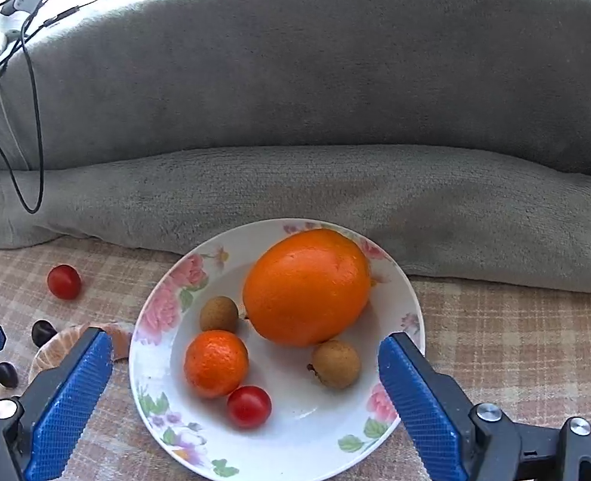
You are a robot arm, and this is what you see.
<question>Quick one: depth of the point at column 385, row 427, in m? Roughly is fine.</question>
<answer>0.16 m</answer>
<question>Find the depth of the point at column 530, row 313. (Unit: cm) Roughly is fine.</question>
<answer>22 cm</answer>
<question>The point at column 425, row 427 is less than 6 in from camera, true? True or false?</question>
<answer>True</answer>
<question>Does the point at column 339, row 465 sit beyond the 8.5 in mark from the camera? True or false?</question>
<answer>False</answer>
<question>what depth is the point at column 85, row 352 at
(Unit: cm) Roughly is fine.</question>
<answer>9 cm</answer>
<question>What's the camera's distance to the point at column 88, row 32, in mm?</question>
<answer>206 mm</answer>
